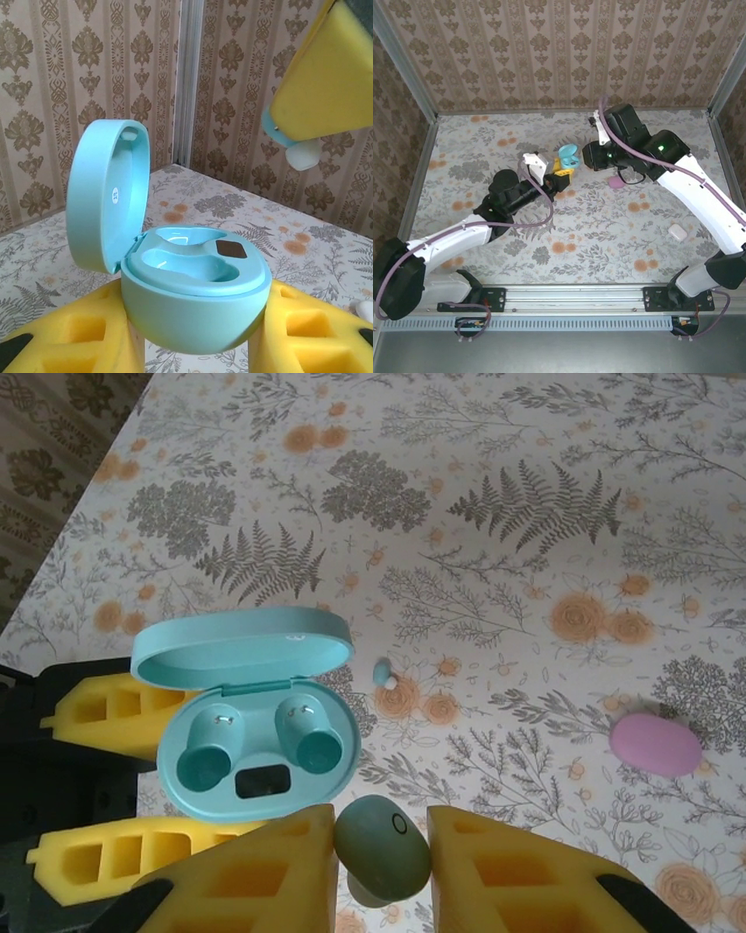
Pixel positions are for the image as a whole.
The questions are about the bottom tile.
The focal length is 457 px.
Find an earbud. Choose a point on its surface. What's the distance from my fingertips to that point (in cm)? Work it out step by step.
Where the fingertips would meet: pixel (381, 826), depth ≈ 9.3 cm
Earbud: pixel (381, 838), depth ≈ 8.3 cm
Ahead = object depth − fingertip depth = 8.3 − 9.3 = -1.0 cm
Right of the fingertips ≈ 0.0 cm
Down from the fingertips ≈ -0.1 cm
Total distance = √(ahead² + right² + down²) = √((-1.0)² + 0.0² + (-0.1)²) = 1.0 cm
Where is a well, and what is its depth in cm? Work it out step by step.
Location: (312, 749)
Edge pixels: (299, 743), (337, 762)
Span in the image = √((337 − 299)² + (762 − 743)²) = 42 px
Actual span ≈ 1.3 cm
Depth = focal length × actual span ÷ span in the image = 457 × 1.3 ÷ 42 = 14.1 cm
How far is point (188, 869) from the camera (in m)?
0.07
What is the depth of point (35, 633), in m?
0.55
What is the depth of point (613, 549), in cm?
40.4
